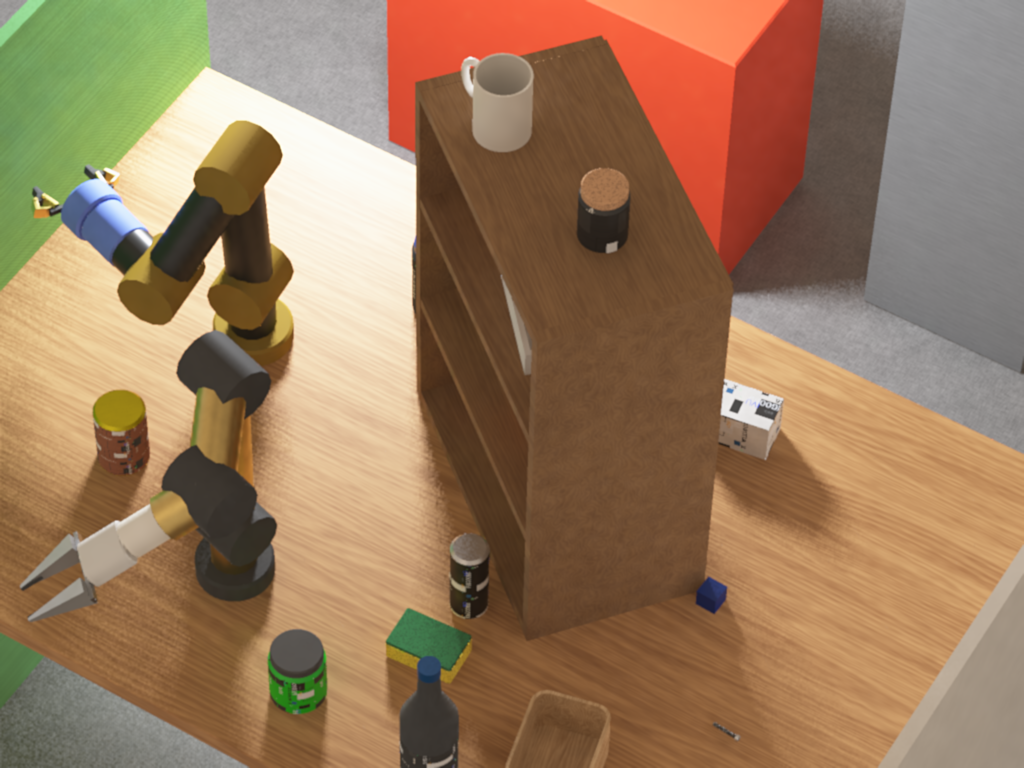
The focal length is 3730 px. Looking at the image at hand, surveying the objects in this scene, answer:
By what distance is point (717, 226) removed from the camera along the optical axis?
6.499 m

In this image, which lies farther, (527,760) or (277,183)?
(277,183)

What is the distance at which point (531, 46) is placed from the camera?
643.4 cm

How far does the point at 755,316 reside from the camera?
21.690 ft

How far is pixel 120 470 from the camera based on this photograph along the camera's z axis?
520.5cm

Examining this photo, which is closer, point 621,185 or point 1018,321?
point 621,185

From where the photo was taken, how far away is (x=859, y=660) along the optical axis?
16.560 feet

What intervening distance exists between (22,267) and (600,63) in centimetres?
105.8

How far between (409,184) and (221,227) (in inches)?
20.11

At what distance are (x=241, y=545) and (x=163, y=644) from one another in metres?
0.181

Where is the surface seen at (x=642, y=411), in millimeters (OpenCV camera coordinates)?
(166, 35, 4742)

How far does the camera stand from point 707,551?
16.552 ft

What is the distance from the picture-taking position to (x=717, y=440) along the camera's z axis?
485.1 centimetres

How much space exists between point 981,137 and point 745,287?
64.7cm

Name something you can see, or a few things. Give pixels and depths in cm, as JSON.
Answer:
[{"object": "sponge", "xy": [428, 640], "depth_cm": 501.3}, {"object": "jar", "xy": [297, 671], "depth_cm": 490.2}]

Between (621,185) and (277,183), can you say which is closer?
(621,185)

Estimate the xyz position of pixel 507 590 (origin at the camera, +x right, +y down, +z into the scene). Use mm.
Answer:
(-6, 282, 5093)

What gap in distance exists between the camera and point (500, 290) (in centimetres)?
487.7
